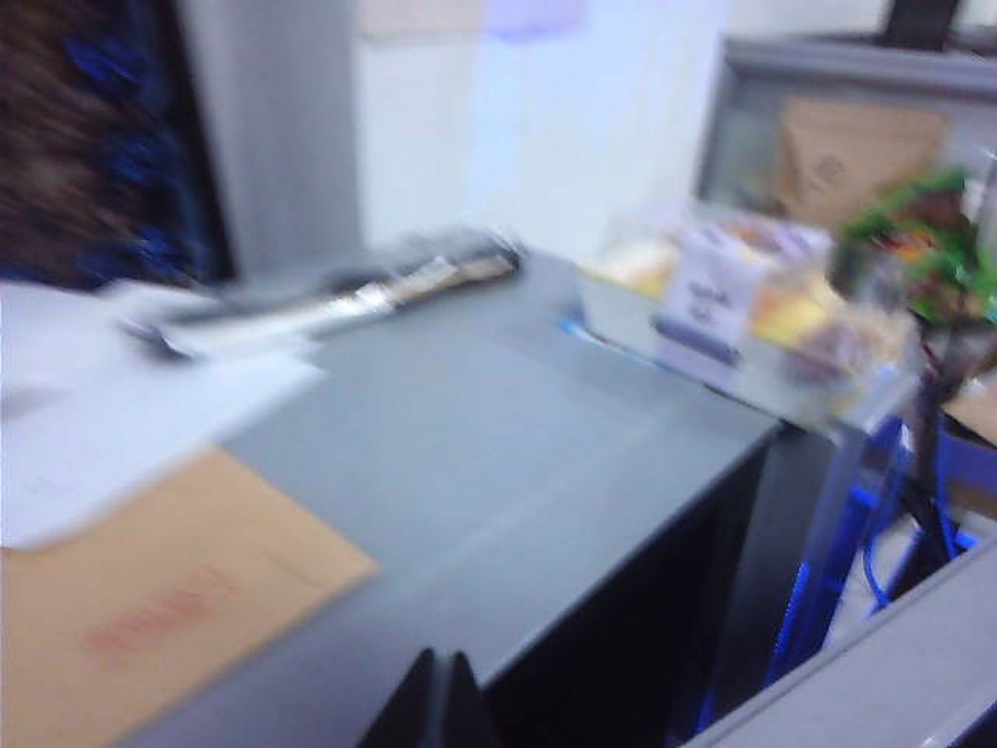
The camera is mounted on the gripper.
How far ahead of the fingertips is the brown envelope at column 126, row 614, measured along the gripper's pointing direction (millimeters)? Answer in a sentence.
The brown envelope at column 126, row 614 is 68mm ahead.

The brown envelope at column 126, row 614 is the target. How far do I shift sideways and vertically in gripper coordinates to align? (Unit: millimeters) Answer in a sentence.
It's 93mm to the left and 67mm down in the gripper's frame.

